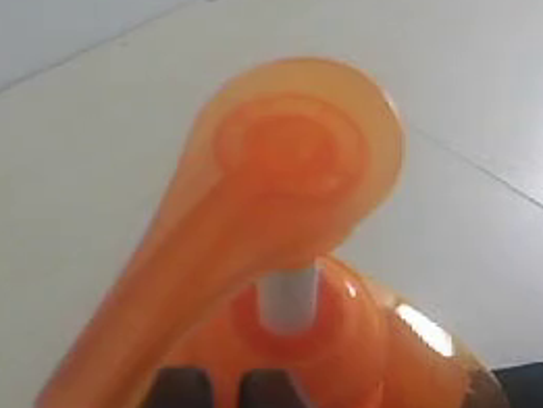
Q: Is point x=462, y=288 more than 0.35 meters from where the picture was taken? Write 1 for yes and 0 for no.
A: 1
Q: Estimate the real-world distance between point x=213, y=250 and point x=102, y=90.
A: approx. 0.495 meters
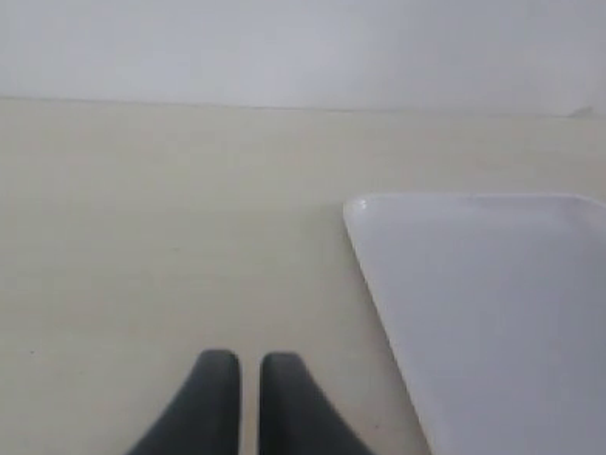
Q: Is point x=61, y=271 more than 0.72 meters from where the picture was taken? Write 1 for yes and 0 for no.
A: 0
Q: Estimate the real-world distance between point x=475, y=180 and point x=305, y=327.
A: approx. 0.236 meters
